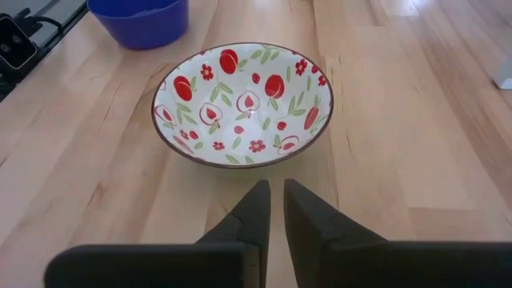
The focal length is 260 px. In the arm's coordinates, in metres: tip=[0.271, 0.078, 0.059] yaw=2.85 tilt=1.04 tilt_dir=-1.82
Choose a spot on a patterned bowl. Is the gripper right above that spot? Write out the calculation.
Patterned bowl: pixel (242, 101)
Where the gripper would land: (278, 248)
Error right in the image ≈ -0.025 m
Error up in the image ≈ 0.118 m
Image right, in the arm's axes = (cos(yaw), sin(yaw)) = (cos(2.85), sin(2.85)) = (-0.958, 0.287)
Image up, in the arm's axes = (-sin(yaw), cos(yaw)) = (-0.287, -0.958)
Move = error right × image right + error up × image up = -0.025 × (-0.958, 0.287) + 0.118 × (-0.287, -0.958) = (-0.010, -0.120) m
Goal = tip + move = (0.271, 0.078) + (-0.010, -0.120) = (0.261, -0.042) m
Length of the move = √((-0.010)² + (-0.120)²) = 0.120 m
Lined up (within 0.02 m)? 0.120 ≥ 0.02, so no
